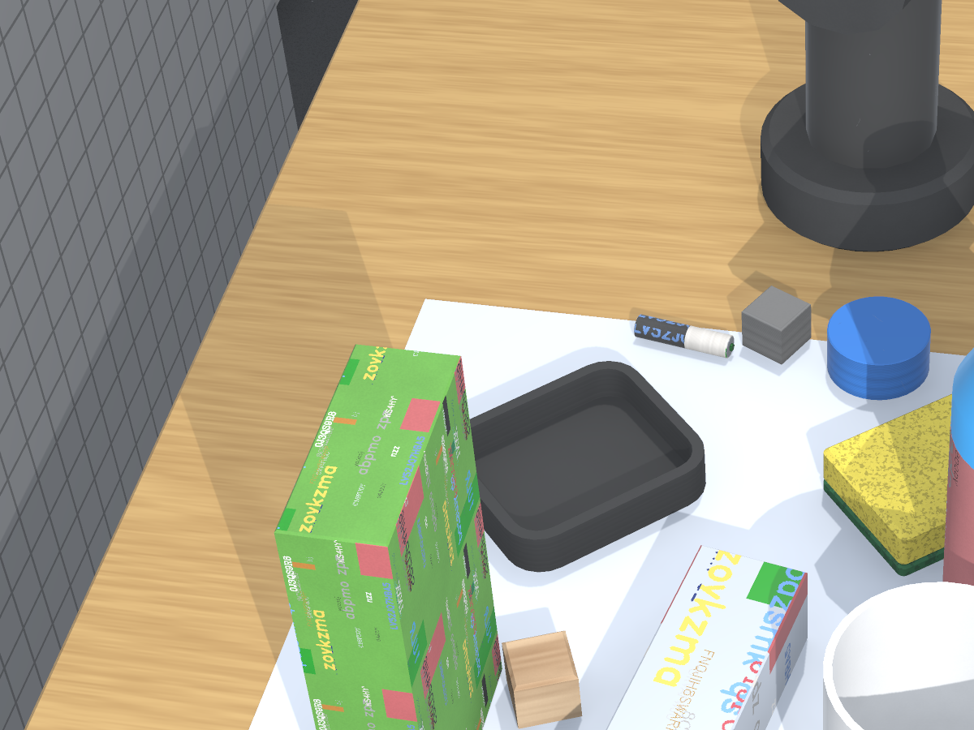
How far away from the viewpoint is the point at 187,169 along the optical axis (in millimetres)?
1515

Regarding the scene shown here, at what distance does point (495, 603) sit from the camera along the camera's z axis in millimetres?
1017

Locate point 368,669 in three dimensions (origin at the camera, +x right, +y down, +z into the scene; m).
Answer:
(-0.040, 0.104, 0.859)

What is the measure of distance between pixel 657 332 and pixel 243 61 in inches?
22.13

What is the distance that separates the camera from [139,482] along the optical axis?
1.09m

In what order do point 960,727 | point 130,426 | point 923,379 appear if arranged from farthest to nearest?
point 130,426, point 923,379, point 960,727

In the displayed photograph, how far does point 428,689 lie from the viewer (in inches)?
34.76

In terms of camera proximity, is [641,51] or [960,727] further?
[641,51]

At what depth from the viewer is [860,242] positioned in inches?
45.20

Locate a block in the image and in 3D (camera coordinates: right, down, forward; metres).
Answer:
(776, 324), at (0.126, -0.017, 1.092)

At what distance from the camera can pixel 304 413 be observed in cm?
111.0

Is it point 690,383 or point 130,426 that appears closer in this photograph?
point 690,383

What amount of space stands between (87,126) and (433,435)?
565mm

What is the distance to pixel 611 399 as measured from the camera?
1.09 m

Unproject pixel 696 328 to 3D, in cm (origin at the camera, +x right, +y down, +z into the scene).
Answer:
(9.3, -1.6, 111.2)

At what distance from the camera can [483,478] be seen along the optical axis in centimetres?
106.5

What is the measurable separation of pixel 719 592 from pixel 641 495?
8.1 centimetres

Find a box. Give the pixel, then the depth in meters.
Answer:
[392, 552], 0.818 meters

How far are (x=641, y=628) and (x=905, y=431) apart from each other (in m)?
0.14
